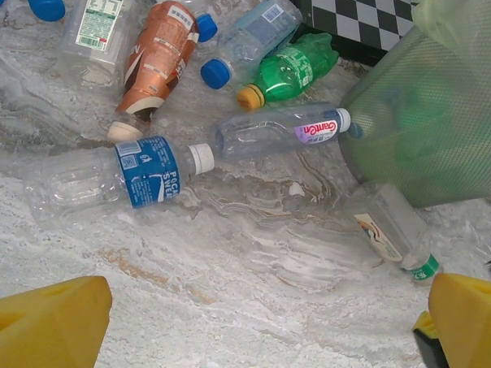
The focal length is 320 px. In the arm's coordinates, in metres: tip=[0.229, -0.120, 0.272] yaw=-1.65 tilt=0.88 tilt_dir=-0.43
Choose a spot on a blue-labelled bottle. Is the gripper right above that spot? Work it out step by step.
Blue-labelled bottle: at (123, 177)
Going straight down, the gripper lands at: (170, 293)
Offset right in the picture ≈ -0.057 m
Offset up in the picture ≈ 0.094 m
Picture right, in the arm's axes = (cos(yaw), sin(yaw)) = (cos(-1.65), sin(-1.65)) = (-0.079, -0.997)
Picture up, in the arm's axes = (-sin(yaw), cos(yaw)) = (0.997, -0.079)
Move = offset right * picture right + offset up * picture up = -0.057 * (-0.079, -0.997) + 0.094 * (0.997, -0.079) = (0.098, 0.049) m
New position = tip + move = (0.229, -0.120) + (0.098, 0.049) = (0.327, -0.071) m
Length of the move = sqrt(0.098^2 + 0.049^2) = 0.110 m
Lined up (within 0.02 m)? 0.110 >= 0.02, so no
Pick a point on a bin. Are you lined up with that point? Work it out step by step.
Bin: at (439, 124)
Going straight down, the gripper lands at: (170, 293)
Offset right in the picture ≈ 0.243 m
Offset up in the picture ≈ 0.168 m
Picture right, in the arm's axes = (cos(yaw), sin(yaw)) = (cos(-1.65), sin(-1.65)) = (-0.079, -0.997)
Picture up, in the arm's axes = (-sin(yaw), cos(yaw)) = (0.997, -0.079)
Move = offset right * picture right + offset up * picture up = 0.243 * (-0.079, -0.997) + 0.168 * (0.997, -0.079) = (0.148, -0.256) m
New position = tip + move = (0.229, -0.120) + (0.148, -0.256) = (0.377, -0.376) m
Length of the move = sqrt(0.148^2 + (-0.256)^2) = 0.296 m
Lined up (within 0.02 m)? 0.296 >= 0.02, so no
